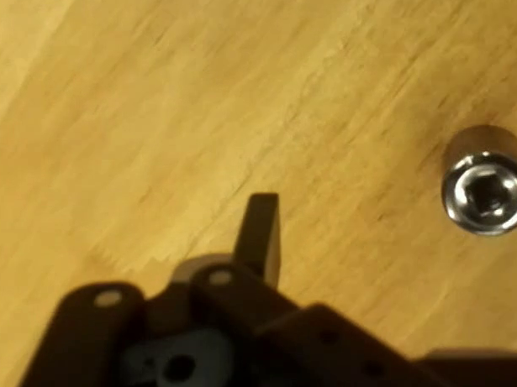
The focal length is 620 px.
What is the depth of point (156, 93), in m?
0.227
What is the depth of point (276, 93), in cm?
21.9
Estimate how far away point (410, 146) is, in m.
0.216
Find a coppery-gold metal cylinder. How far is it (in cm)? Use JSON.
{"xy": [488, 187], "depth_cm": 19.0}
